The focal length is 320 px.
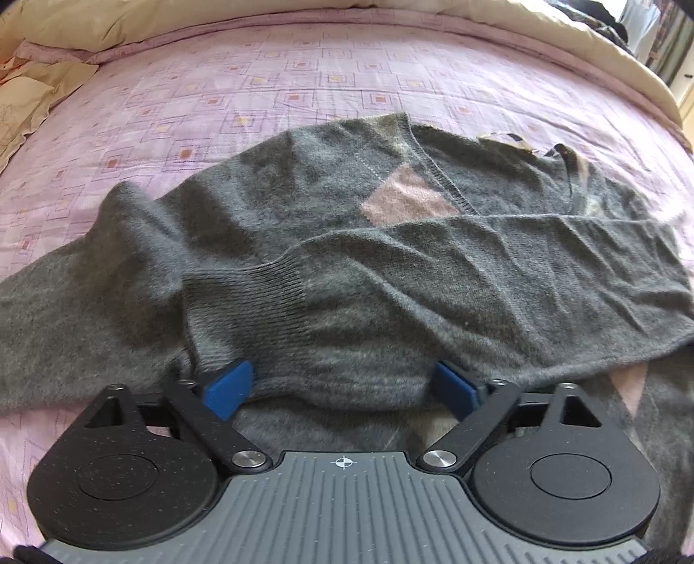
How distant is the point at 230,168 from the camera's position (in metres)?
0.20

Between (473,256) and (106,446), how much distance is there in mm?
190

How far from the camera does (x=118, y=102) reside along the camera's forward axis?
0.28 meters

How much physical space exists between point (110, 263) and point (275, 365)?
122mm

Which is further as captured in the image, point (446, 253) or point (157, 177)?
point (157, 177)

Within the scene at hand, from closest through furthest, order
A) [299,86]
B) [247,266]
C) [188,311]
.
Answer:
[188,311]
[247,266]
[299,86]

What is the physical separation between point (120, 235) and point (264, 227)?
91 millimetres

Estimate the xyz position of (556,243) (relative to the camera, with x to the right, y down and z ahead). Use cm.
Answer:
(14.9, -3.3, 19.0)

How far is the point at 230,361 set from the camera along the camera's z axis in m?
0.14

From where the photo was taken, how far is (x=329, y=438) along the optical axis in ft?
0.45

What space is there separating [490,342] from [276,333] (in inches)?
4.31

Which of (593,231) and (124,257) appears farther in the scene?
(593,231)

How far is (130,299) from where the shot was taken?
0.15m

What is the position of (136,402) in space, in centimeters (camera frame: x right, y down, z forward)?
(-6.4, 3.5, 8.0)

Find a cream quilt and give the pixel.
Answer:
(210,8)

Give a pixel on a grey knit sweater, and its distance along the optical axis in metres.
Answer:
(302, 209), 0.193 metres

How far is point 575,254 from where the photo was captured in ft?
0.61

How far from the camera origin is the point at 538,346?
0.509 ft

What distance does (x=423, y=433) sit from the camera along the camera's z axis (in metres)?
0.14
